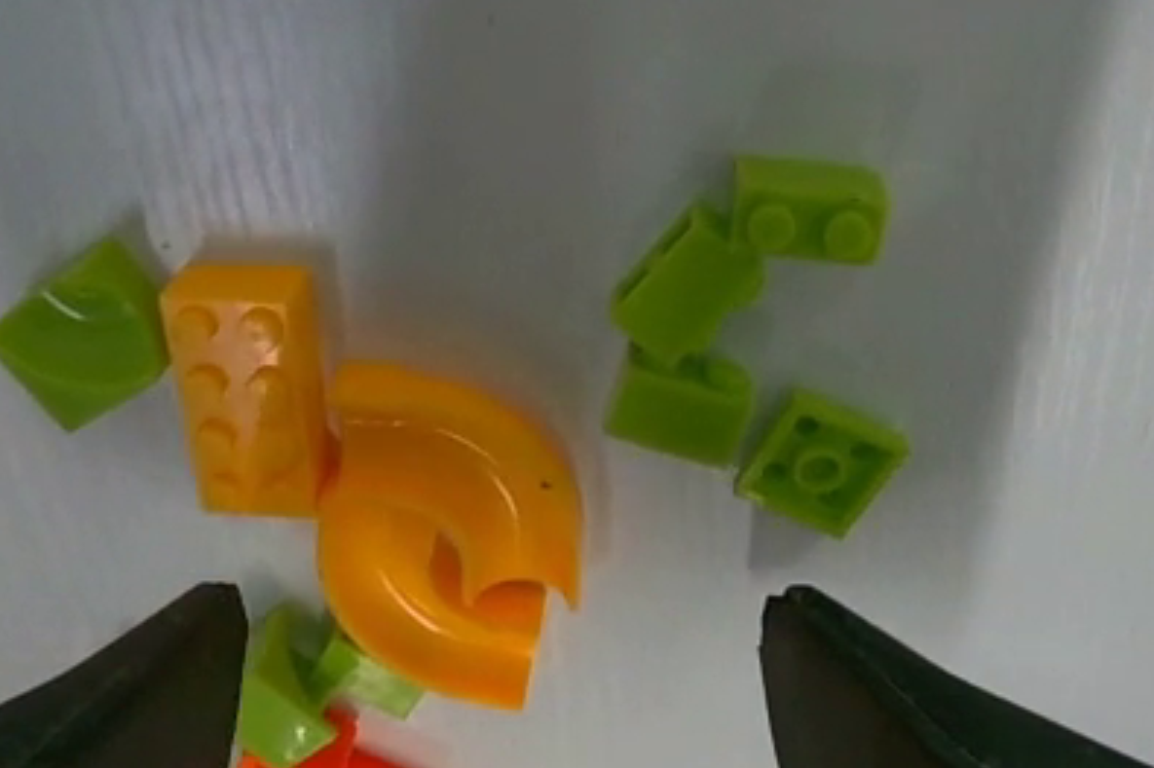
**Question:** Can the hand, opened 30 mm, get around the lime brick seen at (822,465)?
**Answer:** yes

